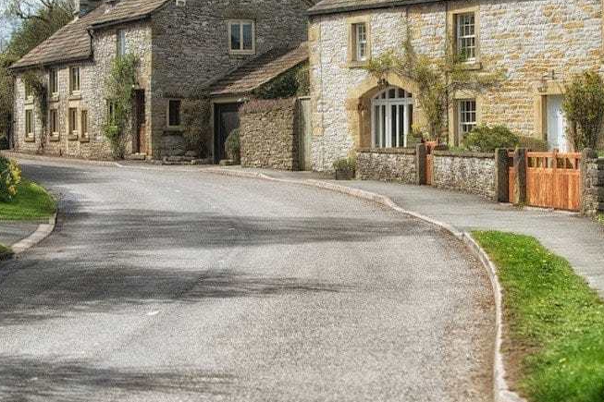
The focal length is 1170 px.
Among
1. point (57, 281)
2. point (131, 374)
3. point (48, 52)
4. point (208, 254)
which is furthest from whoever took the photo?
point (48, 52)

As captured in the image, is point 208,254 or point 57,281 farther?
point 208,254

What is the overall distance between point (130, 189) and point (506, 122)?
11.5 metres

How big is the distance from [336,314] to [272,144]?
1251 inches

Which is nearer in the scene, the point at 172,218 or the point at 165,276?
the point at 165,276

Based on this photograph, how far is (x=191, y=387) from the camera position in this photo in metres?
8.86

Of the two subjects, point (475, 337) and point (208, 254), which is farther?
point (208, 254)

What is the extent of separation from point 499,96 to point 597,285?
22.9 meters

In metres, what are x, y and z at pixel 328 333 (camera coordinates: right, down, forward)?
(0.26, 1.26, 11.23)

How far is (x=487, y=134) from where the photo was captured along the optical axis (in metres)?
33.9

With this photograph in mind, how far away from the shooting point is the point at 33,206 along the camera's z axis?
26.7 m

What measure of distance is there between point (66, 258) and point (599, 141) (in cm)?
1901

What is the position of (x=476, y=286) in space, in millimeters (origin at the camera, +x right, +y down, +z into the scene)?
(2160, 1051, 14501)

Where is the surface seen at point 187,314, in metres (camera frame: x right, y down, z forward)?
(-1.21, 1.20, 12.41)

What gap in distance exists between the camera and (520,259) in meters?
15.8

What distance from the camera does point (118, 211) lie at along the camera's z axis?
2686 centimetres

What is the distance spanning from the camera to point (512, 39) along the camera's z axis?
35369 millimetres

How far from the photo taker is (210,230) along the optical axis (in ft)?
73.0

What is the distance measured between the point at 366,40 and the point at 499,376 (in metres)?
32.5

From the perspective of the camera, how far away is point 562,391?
787 cm

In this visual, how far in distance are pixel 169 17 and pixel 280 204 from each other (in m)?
24.0

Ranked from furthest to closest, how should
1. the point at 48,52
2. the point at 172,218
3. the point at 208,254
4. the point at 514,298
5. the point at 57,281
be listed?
the point at 48,52 > the point at 172,218 > the point at 208,254 > the point at 57,281 > the point at 514,298

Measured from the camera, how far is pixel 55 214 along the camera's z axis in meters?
25.9
